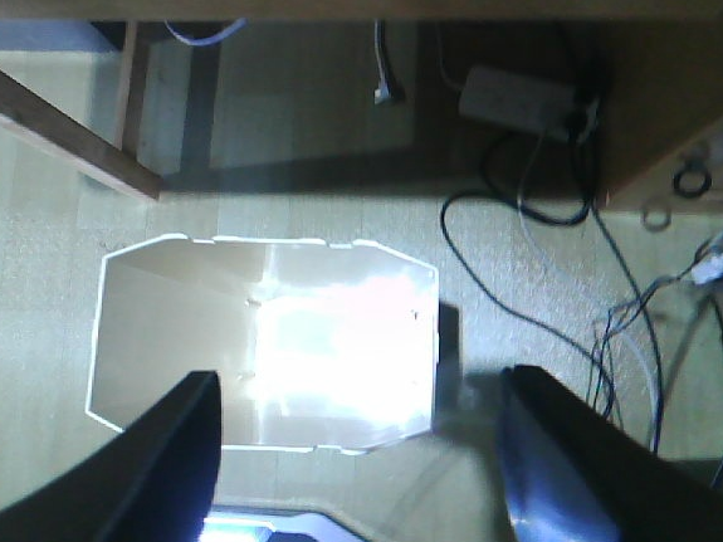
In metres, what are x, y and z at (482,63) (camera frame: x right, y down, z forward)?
(0.213, -0.366, 1.088)

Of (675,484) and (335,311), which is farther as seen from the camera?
(335,311)

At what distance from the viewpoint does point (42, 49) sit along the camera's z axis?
1.133m

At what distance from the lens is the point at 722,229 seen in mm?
1046

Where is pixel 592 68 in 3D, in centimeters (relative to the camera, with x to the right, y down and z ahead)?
(39.0, -34.2, 104.3)

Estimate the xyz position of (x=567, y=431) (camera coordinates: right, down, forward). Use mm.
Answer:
(30, 23, 90)

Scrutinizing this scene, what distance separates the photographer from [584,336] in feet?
3.400

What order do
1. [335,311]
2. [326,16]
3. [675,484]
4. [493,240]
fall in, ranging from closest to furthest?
[675,484] → [326,16] → [335,311] → [493,240]

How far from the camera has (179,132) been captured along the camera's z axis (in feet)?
3.630

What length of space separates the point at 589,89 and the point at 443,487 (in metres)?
0.702

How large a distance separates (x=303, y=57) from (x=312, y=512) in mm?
782

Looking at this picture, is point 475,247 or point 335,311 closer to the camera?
point 335,311

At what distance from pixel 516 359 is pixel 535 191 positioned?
287 mm

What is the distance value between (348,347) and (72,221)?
55.6cm

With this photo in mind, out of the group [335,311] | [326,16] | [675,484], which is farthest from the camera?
[335,311]

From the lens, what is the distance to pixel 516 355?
1.038 m

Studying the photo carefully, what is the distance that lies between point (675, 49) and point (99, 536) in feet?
2.642

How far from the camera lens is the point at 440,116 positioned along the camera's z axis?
108.3cm

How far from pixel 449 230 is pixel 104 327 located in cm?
62.7

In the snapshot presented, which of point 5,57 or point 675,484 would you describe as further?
point 5,57

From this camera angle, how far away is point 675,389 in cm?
102.6

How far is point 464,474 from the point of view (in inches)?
40.02

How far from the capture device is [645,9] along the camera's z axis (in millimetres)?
391
